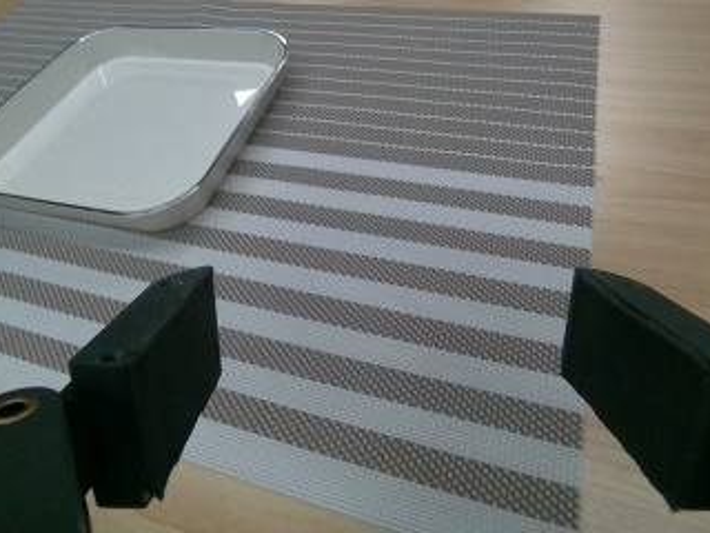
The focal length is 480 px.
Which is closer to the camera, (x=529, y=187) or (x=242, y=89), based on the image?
(x=529, y=187)

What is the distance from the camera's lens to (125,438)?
66 mm

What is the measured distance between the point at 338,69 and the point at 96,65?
0.17m

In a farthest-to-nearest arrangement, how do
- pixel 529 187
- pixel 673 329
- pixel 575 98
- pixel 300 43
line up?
1. pixel 300 43
2. pixel 575 98
3. pixel 529 187
4. pixel 673 329

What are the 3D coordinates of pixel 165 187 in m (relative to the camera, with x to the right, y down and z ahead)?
(-0.095, -0.039, 0.240)

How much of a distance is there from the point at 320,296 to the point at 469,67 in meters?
0.17

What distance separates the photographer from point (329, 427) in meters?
0.16

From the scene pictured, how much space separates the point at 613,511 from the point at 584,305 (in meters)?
0.08

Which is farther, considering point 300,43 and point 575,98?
point 300,43

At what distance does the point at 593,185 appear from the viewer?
0.678ft

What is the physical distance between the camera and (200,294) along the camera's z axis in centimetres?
8.8

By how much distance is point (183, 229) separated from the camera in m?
0.22

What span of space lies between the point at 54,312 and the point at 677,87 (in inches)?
12.13

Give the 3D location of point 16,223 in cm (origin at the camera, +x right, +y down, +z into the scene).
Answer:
(-16.9, -2.2, 23.8)

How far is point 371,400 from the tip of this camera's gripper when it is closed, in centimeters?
6.3

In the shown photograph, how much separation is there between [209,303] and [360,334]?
0.302ft

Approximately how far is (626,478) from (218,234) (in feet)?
0.58

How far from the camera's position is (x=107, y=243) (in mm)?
222

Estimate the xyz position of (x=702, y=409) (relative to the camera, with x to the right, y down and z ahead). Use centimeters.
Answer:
(4.6, 1.9, 6.4)

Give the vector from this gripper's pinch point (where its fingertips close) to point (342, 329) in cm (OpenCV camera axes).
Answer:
(-1.3, 1.7, 6.7)

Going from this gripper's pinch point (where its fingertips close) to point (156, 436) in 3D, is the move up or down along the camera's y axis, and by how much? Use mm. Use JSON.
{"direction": "down", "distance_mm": 18}

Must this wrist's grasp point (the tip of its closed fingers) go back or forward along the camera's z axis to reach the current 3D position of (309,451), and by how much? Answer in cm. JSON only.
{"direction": "forward", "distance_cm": 4.2}

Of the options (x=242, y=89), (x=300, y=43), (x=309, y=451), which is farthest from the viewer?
(x=300, y=43)

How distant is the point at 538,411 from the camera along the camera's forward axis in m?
0.15

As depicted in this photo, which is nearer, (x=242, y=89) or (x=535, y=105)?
(x=535, y=105)

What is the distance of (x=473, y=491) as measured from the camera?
0.14 metres

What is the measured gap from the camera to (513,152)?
8.85 inches
